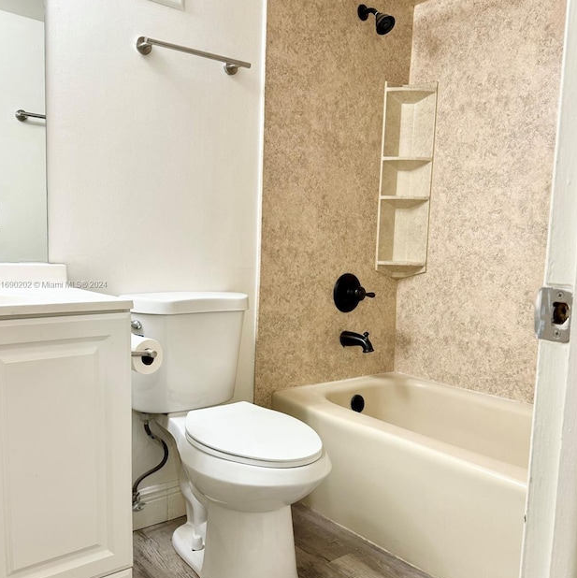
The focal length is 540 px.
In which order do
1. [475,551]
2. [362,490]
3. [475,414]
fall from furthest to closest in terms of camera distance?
[475,414] > [362,490] > [475,551]

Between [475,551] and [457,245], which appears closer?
[475,551]

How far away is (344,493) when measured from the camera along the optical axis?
1.96 meters

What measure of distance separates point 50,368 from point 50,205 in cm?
68

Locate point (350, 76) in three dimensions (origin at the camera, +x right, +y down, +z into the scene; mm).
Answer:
(272, -938, 2366)

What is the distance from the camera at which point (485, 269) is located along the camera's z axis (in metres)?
2.30

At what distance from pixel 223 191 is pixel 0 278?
0.84 metres

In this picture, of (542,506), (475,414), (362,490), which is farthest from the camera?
(475,414)

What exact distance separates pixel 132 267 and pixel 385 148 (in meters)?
1.33

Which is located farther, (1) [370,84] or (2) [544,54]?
(1) [370,84]

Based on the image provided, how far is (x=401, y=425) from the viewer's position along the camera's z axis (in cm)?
247

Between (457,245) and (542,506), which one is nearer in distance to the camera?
(542,506)

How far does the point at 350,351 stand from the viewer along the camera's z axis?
8.23 ft

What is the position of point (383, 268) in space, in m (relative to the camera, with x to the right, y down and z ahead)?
(0.46, -0.10, 2.60)

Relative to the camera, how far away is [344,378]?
251 cm

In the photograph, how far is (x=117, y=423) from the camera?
132 centimetres

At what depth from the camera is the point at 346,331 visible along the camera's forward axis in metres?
2.47

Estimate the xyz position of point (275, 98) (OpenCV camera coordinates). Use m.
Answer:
(-0.05, -0.76, 2.16)

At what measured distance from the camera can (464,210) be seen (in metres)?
2.38

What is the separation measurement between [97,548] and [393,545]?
979mm

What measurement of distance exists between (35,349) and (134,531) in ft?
3.39

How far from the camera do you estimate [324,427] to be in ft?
6.58

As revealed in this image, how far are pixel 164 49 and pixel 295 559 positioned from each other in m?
1.77
